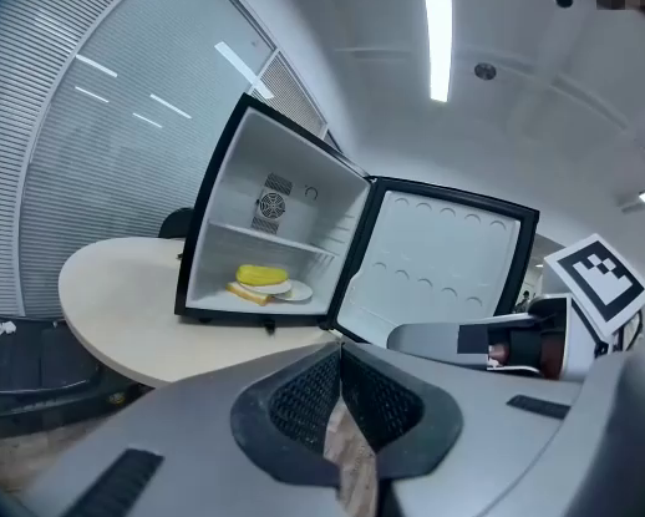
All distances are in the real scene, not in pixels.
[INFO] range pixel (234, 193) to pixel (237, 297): 292 millimetres
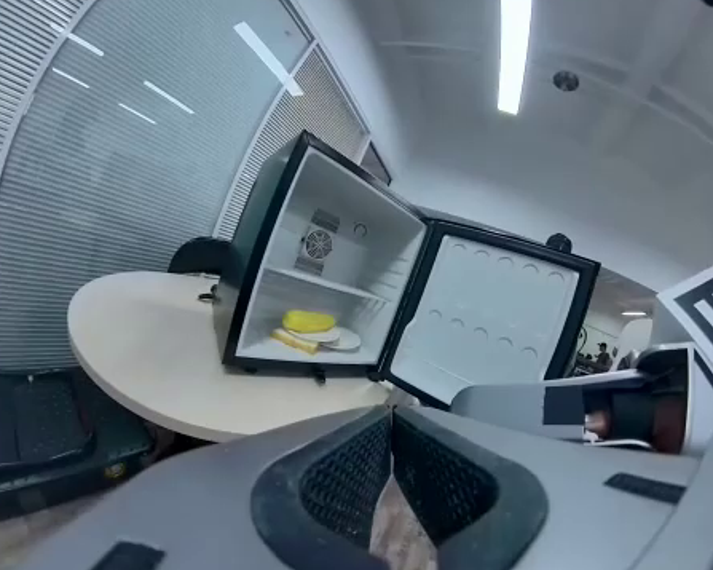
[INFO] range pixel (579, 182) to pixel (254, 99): 3337 millimetres
